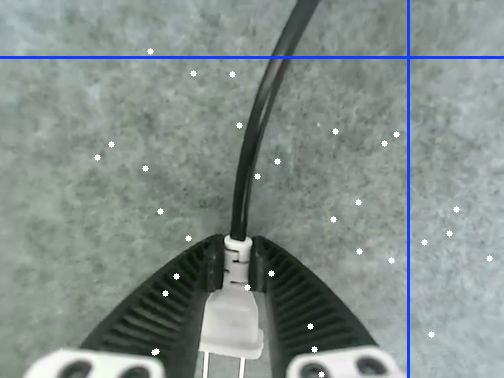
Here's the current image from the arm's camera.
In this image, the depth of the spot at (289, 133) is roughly twelve centimetres.
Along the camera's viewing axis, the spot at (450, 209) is fourteen centimetres out.
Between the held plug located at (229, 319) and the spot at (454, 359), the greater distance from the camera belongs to the spot at (454, 359).
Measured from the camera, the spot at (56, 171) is eleven centimetres away.
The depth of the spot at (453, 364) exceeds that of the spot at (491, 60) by four centimetres.
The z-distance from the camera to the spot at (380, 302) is fourteen centimetres.
